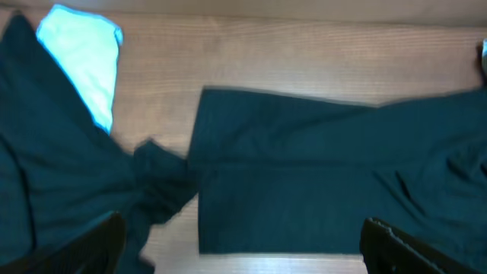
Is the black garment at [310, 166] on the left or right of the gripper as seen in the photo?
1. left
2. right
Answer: 2
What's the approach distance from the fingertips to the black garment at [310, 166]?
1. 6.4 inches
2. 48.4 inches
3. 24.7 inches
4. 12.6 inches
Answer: 4
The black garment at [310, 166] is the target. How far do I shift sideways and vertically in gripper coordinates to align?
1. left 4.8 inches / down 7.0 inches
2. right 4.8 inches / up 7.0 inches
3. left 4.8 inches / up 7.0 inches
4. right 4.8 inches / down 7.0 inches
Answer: 4
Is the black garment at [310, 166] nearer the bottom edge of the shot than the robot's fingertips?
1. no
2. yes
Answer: 1
